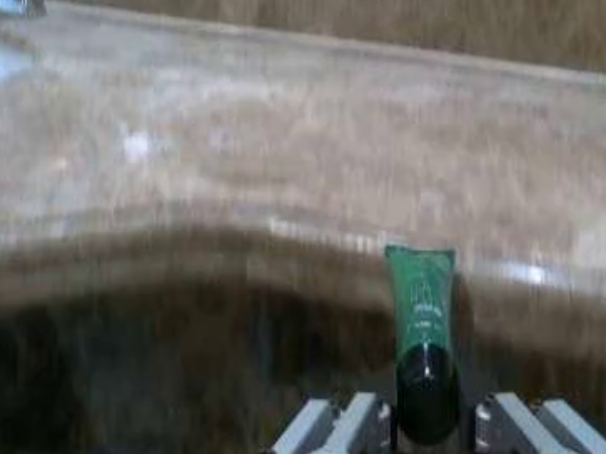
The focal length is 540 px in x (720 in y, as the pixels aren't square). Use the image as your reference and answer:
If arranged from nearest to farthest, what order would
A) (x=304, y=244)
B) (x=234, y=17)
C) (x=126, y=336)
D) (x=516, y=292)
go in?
(x=516, y=292), (x=304, y=244), (x=126, y=336), (x=234, y=17)

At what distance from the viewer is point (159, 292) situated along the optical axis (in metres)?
0.349

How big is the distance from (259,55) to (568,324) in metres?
0.444

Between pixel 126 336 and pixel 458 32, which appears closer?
pixel 126 336

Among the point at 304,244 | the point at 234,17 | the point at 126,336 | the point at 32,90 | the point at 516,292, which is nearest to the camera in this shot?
the point at 516,292

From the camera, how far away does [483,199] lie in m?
0.343

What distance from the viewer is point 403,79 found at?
1.839 feet

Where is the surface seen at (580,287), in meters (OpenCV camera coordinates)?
(0.147, 0.025, 0.269)

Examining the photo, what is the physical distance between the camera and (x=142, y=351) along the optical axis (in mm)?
389

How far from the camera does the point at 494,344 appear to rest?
0.291 m

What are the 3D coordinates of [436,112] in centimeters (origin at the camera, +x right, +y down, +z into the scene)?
(12.1, -7.8, 47.8)

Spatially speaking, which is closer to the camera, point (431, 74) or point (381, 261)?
point (381, 261)

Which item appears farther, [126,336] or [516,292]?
[126,336]

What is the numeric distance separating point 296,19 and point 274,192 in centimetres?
38.1

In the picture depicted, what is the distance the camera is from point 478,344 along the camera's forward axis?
0.295 m

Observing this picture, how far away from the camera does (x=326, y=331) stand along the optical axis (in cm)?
37.4

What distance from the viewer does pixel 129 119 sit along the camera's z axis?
1.522 feet

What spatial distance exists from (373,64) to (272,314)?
0.301 m

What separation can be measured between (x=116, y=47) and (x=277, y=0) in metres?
0.193

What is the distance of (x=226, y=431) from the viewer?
0.414m

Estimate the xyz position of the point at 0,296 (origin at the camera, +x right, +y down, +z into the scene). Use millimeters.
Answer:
(-166, 29, 337)

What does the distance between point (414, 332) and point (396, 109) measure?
0.912ft
